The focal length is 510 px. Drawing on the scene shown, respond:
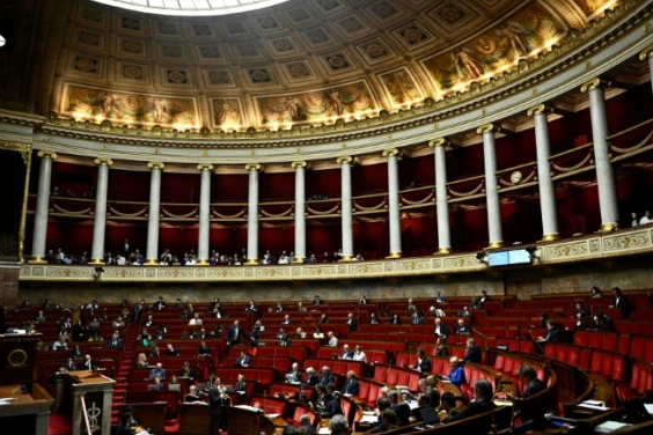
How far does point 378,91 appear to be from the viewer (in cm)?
2541

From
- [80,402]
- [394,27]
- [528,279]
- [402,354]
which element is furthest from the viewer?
[394,27]

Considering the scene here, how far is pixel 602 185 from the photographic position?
16660mm

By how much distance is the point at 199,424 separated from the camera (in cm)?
1174

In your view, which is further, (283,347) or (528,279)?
(528,279)

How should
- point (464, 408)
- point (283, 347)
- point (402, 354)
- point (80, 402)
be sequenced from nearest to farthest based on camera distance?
point (464, 408) < point (80, 402) < point (402, 354) < point (283, 347)

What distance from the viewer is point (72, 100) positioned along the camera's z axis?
25975 mm

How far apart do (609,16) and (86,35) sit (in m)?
22.1

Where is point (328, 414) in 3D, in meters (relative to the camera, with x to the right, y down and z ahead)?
(0.04, 3.51, 9.13)

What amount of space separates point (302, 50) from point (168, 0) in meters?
6.60

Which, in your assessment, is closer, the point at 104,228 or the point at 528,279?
the point at 528,279

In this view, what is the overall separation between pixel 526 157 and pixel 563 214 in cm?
311

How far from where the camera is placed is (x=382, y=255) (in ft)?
91.8

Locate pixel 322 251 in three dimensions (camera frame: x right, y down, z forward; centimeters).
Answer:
(-22, 196, 2935)

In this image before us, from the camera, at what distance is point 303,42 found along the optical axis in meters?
24.7

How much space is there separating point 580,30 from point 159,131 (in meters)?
20.3

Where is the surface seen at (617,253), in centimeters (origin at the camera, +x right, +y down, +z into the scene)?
(882, 110, 1517)

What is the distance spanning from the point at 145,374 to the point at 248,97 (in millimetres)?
17251

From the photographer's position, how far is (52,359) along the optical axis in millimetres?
14561

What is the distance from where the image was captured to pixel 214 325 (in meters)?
19.9

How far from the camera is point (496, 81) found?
68.1 feet

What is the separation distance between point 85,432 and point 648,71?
66.4 ft

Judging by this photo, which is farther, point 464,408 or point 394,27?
point 394,27
